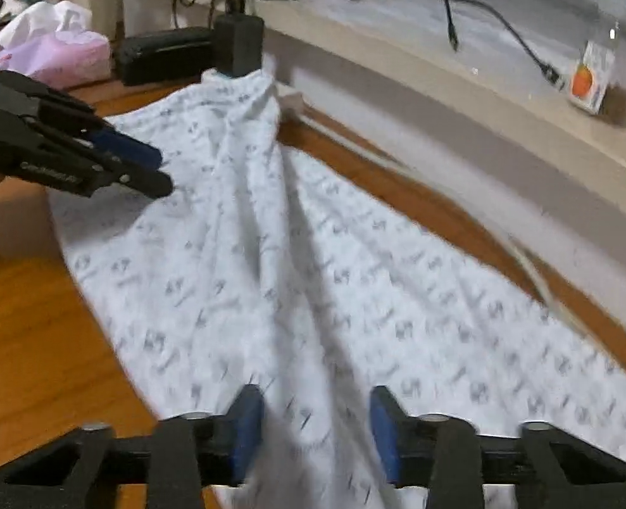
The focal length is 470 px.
What distance separates the garment near (306, 254) from the camera?
[1] 520 mm
[2] 284 mm
[2] 284 mm
What is the distance between the camera and the point at (464, 12)?
[1] 196 mm
[2] 101 mm
[3] 382 mm
[3] 382 mm
Estimate depth: the point at (428, 190).
[1] 711 mm
[2] 205 mm
[3] 382 mm
[3] 382 mm
Is the point at (318, 140) less than 600 mm from the camera?
[1] No
[2] Yes
[2] Yes
Find the distance between the point at (181, 264) and the camera.
[1] 428 mm
[2] 698 mm
[3] 262 mm
[3] 262 mm
i need the depth for the point at (56, 237)
[1] 294 mm
[2] 599 mm
[1] 294 mm
Please estimate how far the point at (464, 12) lies from the garment near (306, 254).
[1] 281 mm
[2] 136 mm
[1] 281 mm
How far back from the lens is the point at (38, 179)?
[1] 234 mm
[2] 472 mm
[3] 332 mm
[1] 234 mm
